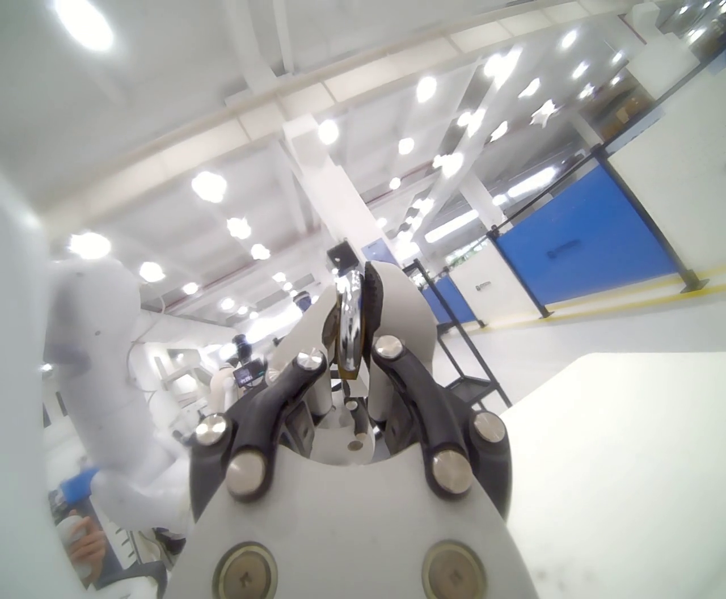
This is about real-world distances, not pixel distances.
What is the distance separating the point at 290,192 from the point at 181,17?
249.0cm

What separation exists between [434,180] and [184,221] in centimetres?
503.6

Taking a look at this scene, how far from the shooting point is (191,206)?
12.509ft

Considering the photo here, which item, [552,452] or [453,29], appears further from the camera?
[453,29]

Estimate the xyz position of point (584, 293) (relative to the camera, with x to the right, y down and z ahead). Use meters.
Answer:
(1.928, 0.058, 2.320)

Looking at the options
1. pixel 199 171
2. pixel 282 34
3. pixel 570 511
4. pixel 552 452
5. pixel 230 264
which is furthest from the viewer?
pixel 230 264

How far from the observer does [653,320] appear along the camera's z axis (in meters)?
1.596

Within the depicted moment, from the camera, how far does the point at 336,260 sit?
3231 mm

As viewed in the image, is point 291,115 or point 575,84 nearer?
point 291,115

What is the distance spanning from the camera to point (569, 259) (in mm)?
2272

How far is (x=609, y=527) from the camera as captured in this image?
250mm

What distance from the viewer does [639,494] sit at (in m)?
0.259

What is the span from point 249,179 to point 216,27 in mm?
1773

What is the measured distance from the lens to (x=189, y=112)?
302.8 cm

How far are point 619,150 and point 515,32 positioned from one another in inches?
131.65

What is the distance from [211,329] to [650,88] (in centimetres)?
968.4

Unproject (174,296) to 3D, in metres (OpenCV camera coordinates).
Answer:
(-3.813, 0.190, 5.378)

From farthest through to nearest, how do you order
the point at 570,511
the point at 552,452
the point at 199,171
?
the point at 199,171 > the point at 552,452 > the point at 570,511

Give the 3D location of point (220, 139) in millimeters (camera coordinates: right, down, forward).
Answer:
(-1654, -1712, 3074)

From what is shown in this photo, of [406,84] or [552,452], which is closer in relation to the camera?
[552,452]

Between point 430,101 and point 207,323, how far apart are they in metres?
6.437

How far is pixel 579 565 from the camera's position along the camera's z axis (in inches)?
9.22

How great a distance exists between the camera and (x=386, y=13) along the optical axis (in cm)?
310.8
